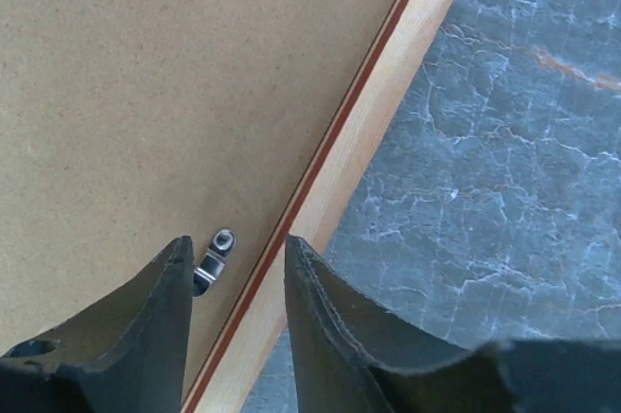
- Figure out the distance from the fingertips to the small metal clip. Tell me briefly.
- I estimate 2.4 cm.
